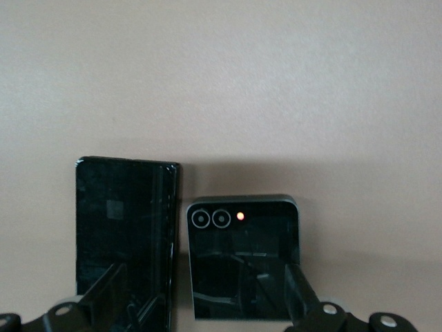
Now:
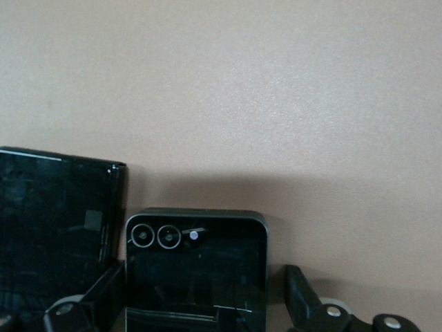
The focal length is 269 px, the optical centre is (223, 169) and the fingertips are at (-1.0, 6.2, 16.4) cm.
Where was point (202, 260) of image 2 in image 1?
[248, 235]
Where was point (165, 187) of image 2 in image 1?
[212, 178]
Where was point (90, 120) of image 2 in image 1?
[147, 130]
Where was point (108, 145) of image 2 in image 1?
[164, 149]
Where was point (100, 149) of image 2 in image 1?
[157, 152]
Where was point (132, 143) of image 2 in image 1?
[183, 146]
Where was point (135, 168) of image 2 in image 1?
[186, 166]
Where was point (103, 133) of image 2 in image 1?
[159, 140]
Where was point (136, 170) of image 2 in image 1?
[187, 167]
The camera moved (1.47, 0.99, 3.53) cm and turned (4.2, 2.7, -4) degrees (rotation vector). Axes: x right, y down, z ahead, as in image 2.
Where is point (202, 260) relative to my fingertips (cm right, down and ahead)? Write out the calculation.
In image 1: (248, 235)
Lens distortion: small
With the camera's turn undone = (248, 235) rotated by (-4.2, -2.7, 4) degrees = (230, 257)
Shift in x = 230 - 202 = 28 px
Pixels from centre = 230 - 223 = 7 px
Depth = (focal length * move right - pixels from centre * move ahead) / shift = (269 * 1.47 - 7 * 3.53) / 28 = (395.43 - 24.71) / 28 = 370.72 / 28 = 13.2 cm
Right of the camera = (x - centre x) * depth / focal length = (202 - 223) * 13.2 / 269 = -1.0 cm
Down from the camera = (y - centre y) * depth / focal length = (260 - 169) * 13.2 / 269 = 4.5 cm
Offset = (right, down, depth) - fingertips = (-1.0, 4.5, 13.2) - (-1.0, 6.2, 16.4) = (0.0, -1.7, -3.2) cm
If I closed now, would that point be between the fingertips? no
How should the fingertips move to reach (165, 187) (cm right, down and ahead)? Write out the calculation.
In image 1: (212, 178)
Lens distortion: small
With the camera's turn undone = (212, 178) rotated by (-4.2, -2.7, 4) degrees = (198, 197)
Shift in x = 198 - 165 = 33 px
Pixels from centre = 198 - 223 = -25 px
Depth = (focal length * move right - pixels from centre * move ahead) / shift = (269 * 1.47 - (-25) * 3.53) / 33 = (395.43 - (-88.25)) / 33 = 483.68 / 33 = 14.7 cm
Right of the camera = (x - centre x) * depth / focal length = (165 - 223) * 14.7 / 269 = -3.2 cm
Down from the camera = (y - centre y) * depth / focal length = (187 - 169) * 14.7 / 269 = 1.0 cm
Offset = (right, down, depth) - fingertips = (-3.2, 1.0, 14.7) - (-1.0, 6.2, 16.4) = (-2.2, -5.2, -1.7) cm
If I closed now, would that point be between the fingertips? no
